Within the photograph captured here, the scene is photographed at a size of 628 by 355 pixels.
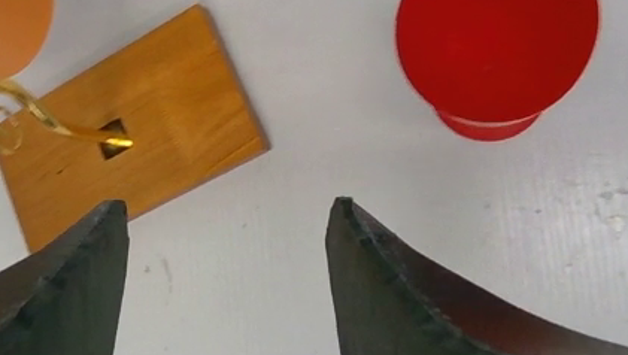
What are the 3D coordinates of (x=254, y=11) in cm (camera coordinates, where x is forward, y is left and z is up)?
(47.5, 4.5, 12.5)

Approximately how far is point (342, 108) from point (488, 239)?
0.425 feet

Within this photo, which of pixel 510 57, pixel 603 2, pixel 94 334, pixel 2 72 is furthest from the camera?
pixel 603 2

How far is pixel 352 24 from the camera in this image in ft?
1.502

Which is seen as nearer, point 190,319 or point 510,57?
point 510,57

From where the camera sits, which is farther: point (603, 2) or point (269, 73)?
point (269, 73)

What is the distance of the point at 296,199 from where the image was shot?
0.465 meters

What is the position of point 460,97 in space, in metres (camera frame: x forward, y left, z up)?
(0.278, -0.060, 0.034)

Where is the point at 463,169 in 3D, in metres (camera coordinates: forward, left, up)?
(0.440, -0.097, 0.006)

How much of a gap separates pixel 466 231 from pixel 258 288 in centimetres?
14.9

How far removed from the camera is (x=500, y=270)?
43.4 cm

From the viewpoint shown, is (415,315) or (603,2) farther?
(603,2)

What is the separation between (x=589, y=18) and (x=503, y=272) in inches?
8.23

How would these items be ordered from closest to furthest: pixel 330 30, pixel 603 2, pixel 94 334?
pixel 94 334 < pixel 603 2 < pixel 330 30

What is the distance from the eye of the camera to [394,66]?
0.451 m

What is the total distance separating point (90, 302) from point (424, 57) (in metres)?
0.209

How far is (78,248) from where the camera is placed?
105mm

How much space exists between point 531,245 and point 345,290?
32.8cm

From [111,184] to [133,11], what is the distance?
141mm

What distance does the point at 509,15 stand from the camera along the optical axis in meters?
0.279

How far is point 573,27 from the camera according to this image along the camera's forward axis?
268 millimetres

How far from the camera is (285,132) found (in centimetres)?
46.8

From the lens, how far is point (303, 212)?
1.520 ft
